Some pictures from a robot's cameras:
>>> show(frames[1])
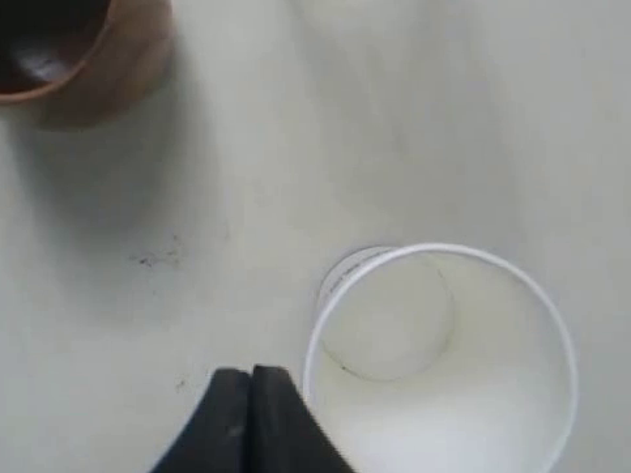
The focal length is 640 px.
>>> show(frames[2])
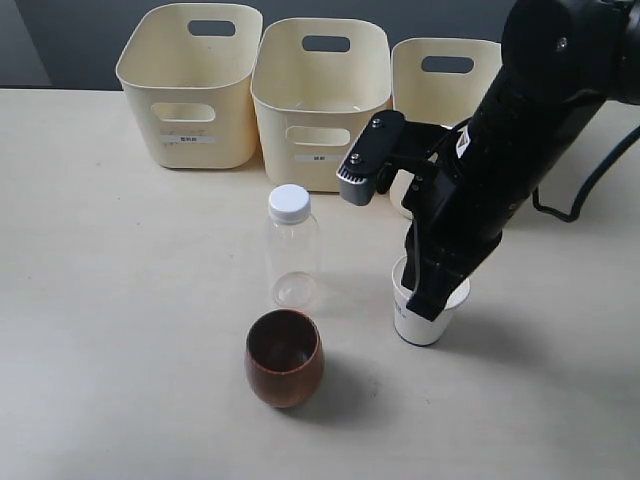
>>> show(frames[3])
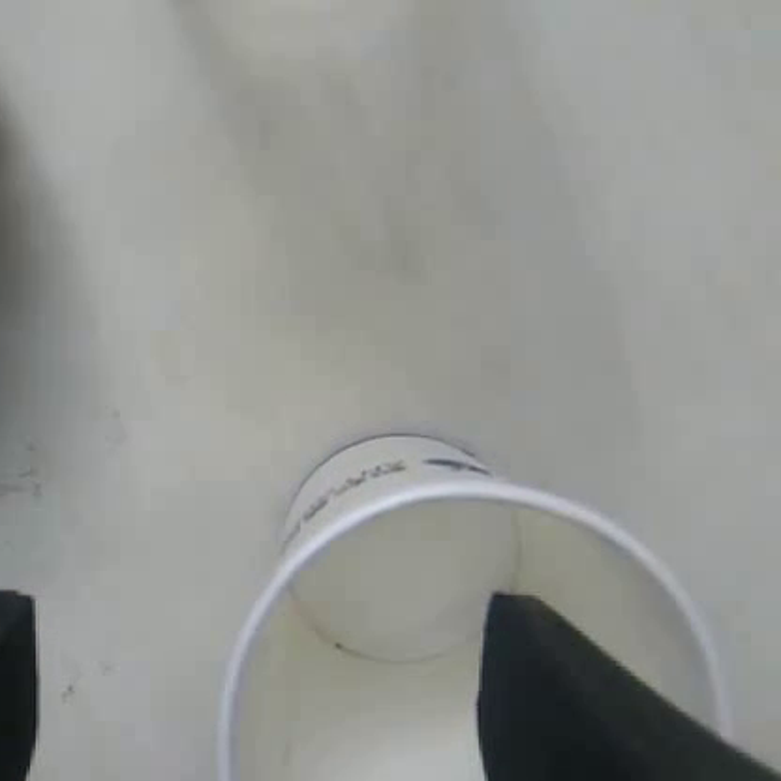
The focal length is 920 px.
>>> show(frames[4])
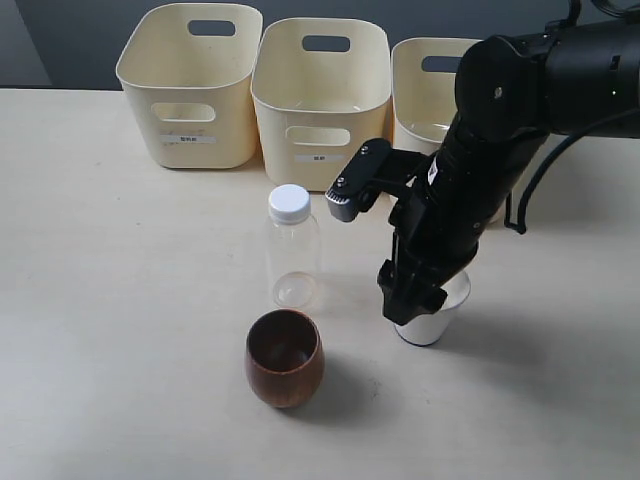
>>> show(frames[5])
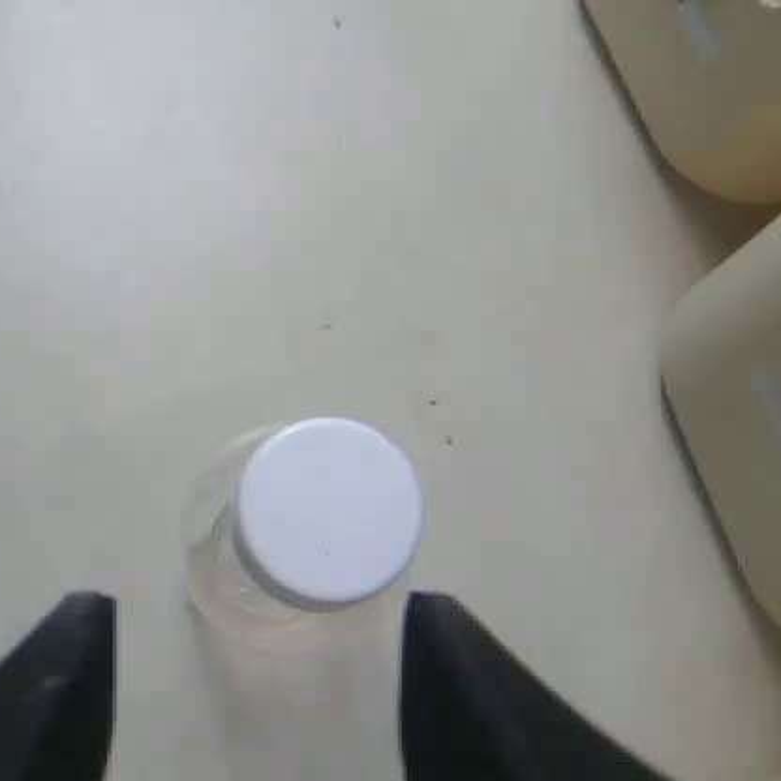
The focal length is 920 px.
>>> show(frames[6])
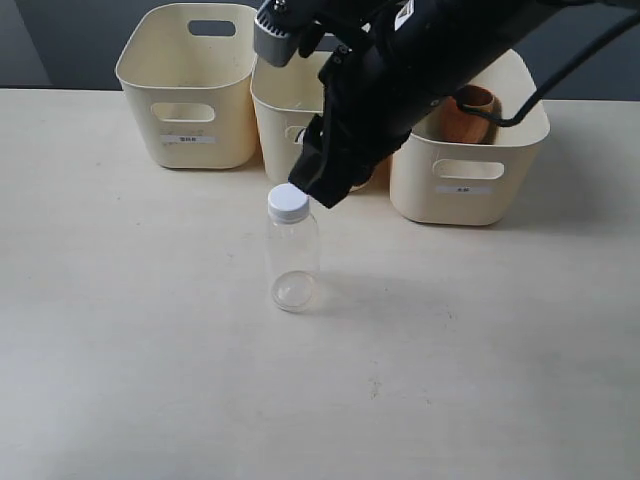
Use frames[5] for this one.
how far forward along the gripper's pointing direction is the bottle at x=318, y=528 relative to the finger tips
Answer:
2.6 inches.
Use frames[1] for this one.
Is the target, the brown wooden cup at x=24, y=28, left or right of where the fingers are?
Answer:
Left.
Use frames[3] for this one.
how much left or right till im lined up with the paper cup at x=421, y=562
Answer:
1.4 inches to the right.
